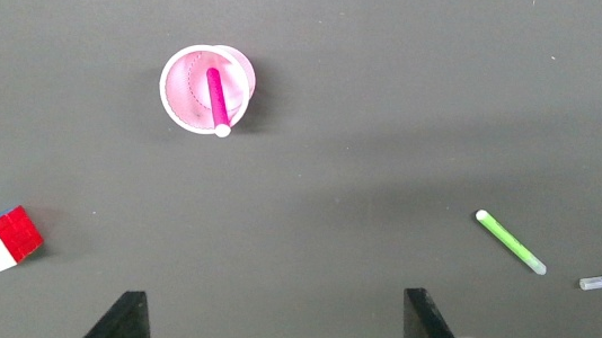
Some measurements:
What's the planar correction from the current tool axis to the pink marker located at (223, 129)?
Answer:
7.1 centimeters to the left and 6.3 centimeters up
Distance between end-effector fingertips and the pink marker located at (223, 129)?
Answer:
about 29.1 centimeters
